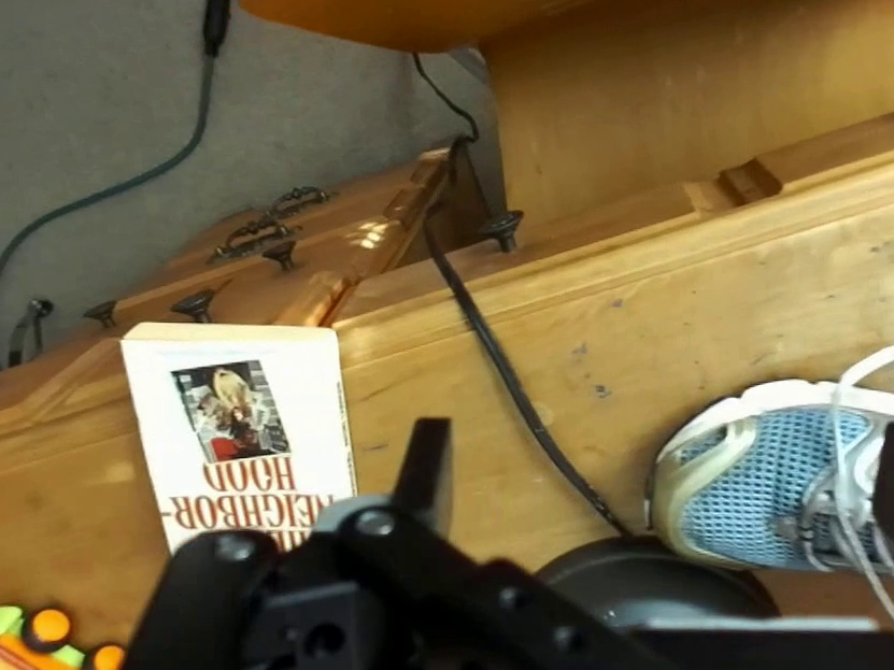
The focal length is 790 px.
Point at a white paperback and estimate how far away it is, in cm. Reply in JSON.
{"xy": [236, 384], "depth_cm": 40.5}
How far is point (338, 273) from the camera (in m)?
0.576
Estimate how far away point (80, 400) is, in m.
0.485
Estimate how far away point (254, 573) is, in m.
0.102
